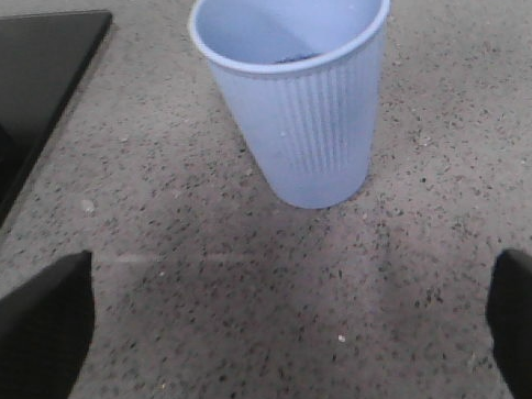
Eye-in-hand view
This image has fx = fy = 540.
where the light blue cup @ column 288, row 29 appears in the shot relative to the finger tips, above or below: above
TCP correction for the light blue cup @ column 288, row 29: 3 millimeters to the left, then 31 millimeters up
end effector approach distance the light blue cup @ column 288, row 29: 170 millimeters
